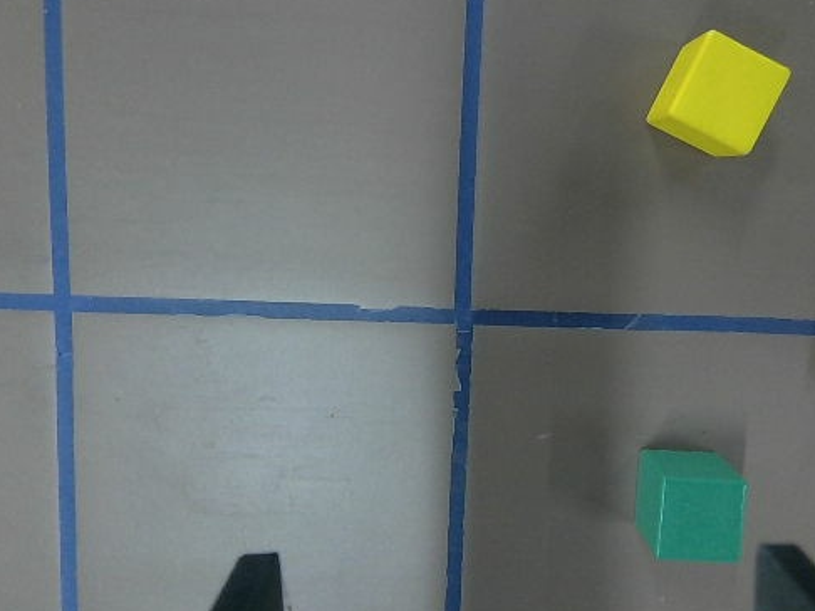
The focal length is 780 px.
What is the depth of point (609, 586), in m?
0.498
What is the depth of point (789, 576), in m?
0.130
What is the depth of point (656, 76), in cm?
45.7
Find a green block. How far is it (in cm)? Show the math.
Position in the image: (691, 494)
Edges: (636, 504), (745, 508)
Size in pixels = sqrt((745 - 636)^2 + (508 - 504)^2) = 109 px
Actual size: about 6.4 cm
Distance = focal length * actual size / size in pixels = 780 * 6.4 / 109 = 45.8 cm
